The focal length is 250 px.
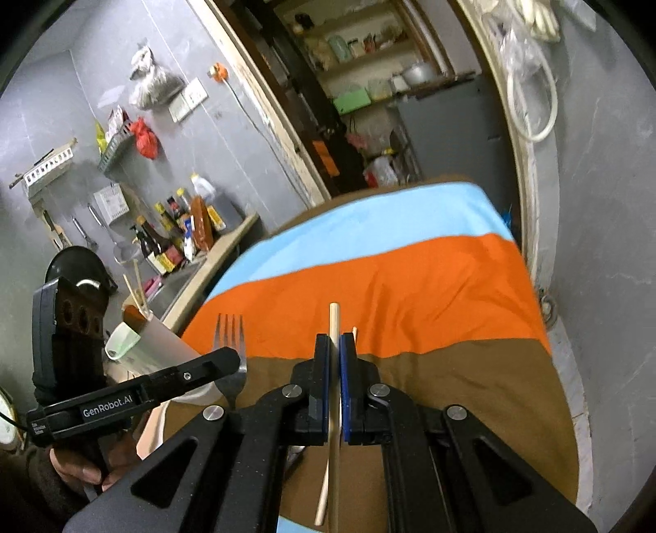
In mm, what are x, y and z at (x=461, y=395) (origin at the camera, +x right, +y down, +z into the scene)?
(98, 89, 154)

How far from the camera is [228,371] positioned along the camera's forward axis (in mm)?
152

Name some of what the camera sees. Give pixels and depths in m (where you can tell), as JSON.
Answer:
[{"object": "aluminium pot", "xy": [418, 74], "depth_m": 0.921}, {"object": "steel sink", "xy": [174, 287]}]

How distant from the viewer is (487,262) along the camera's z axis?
238mm

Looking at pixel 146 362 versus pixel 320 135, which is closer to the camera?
pixel 146 362

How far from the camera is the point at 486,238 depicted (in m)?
0.266

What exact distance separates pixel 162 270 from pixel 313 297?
0.850 meters

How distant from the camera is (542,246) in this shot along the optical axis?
70.5 cm

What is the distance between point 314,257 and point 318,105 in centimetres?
134.7

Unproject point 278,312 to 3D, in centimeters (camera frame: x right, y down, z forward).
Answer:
(-6.9, 4.8, 33.1)

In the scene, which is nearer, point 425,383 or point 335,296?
point 425,383

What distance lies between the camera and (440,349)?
196 millimetres

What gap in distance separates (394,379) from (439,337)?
0.181 ft

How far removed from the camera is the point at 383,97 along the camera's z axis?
4.829 ft

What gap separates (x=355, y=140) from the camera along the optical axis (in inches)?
64.08

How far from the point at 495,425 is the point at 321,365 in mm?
140

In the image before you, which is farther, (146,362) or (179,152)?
(179,152)

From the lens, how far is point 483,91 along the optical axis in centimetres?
69.7
